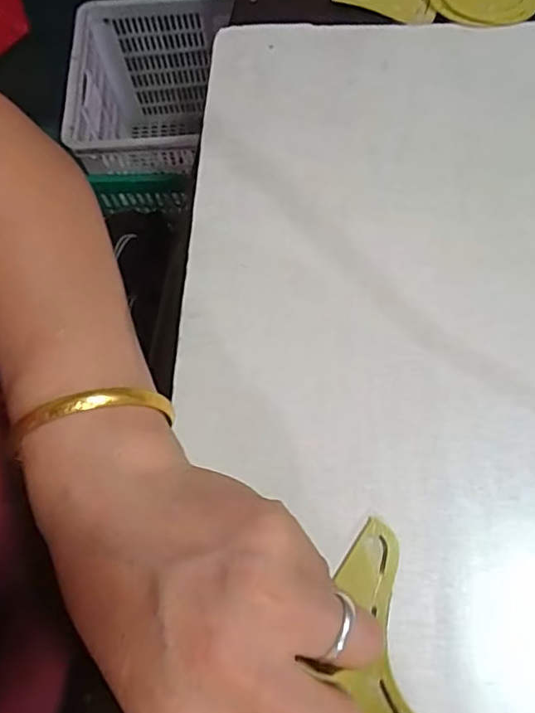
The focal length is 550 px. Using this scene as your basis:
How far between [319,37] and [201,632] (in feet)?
1.330

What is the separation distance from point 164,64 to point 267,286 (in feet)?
4.070

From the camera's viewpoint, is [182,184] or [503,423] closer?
[503,423]

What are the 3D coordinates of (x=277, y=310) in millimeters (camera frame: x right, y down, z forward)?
(7, -26, 310)

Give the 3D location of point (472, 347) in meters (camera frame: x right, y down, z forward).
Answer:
(0.112, -0.005, 0.289)

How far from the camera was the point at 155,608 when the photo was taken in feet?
0.594

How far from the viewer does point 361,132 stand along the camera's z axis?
36.6cm

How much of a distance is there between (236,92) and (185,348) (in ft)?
0.680

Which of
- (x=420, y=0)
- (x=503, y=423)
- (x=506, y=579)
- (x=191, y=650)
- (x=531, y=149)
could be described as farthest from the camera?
(x=420, y=0)

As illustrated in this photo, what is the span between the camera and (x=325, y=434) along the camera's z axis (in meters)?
0.276

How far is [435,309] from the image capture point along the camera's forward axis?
300mm

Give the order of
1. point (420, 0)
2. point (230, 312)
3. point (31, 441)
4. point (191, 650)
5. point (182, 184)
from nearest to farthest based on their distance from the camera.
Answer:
point (191, 650) → point (31, 441) → point (230, 312) → point (420, 0) → point (182, 184)

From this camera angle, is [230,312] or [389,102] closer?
[230,312]

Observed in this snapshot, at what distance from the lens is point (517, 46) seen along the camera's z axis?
39.3 cm

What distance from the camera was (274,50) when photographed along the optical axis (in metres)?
0.405

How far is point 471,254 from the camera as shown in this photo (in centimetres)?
31.1

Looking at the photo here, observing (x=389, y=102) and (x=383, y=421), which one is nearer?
(x=383, y=421)

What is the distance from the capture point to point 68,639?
0.313m

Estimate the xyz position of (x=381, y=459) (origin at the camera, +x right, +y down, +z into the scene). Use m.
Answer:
(0.057, 0.050, 0.267)

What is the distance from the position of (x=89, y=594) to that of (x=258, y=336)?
151mm

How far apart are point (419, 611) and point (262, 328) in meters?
0.158

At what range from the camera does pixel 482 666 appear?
0.746 ft

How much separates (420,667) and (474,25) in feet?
1.424
